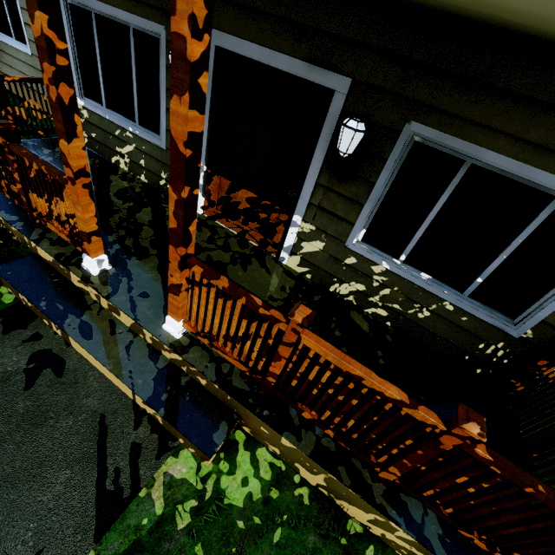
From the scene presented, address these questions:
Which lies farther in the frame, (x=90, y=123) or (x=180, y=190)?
(x=90, y=123)

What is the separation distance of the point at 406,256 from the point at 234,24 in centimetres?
302

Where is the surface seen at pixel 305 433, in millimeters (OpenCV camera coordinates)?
(233, 1289, 2299)

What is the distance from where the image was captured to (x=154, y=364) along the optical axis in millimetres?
2604

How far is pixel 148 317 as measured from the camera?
107 inches

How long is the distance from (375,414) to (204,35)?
7.76 feet

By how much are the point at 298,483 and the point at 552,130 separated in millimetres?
3429

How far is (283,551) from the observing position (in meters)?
2.04

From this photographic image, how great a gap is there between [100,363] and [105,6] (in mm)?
4370

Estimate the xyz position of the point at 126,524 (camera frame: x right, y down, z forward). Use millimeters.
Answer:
(-1066, 1737, 1954)

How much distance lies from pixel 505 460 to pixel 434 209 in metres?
2.08

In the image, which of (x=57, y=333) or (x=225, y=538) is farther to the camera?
(x=57, y=333)

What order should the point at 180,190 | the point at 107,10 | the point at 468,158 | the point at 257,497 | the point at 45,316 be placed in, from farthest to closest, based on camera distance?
1. the point at 107,10
2. the point at 45,316
3. the point at 468,158
4. the point at 257,497
5. the point at 180,190

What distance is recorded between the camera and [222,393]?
8.00 feet

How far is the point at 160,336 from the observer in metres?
2.62

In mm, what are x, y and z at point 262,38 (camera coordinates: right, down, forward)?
(-152, -2393, 2779)

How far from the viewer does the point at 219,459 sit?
2.36 meters

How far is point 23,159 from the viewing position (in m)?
2.72

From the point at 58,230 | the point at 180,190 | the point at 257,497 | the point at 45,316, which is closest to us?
the point at 180,190

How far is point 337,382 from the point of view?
191cm

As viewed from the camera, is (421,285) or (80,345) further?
(421,285)

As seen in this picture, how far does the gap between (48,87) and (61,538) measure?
10.0 ft

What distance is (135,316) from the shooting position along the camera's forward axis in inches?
107
